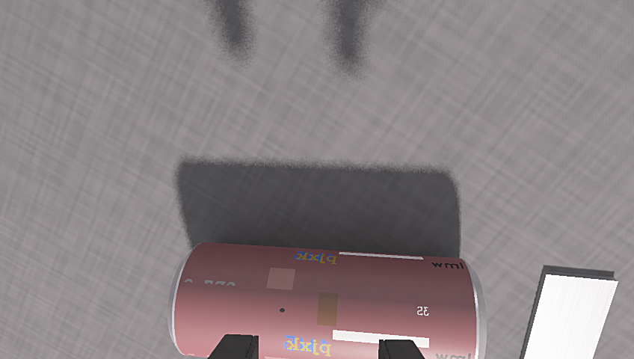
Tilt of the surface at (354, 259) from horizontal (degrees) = 90
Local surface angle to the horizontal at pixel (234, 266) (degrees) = 68
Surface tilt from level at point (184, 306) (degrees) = 26
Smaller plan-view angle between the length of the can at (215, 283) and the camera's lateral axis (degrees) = 0
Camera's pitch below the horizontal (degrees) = 70
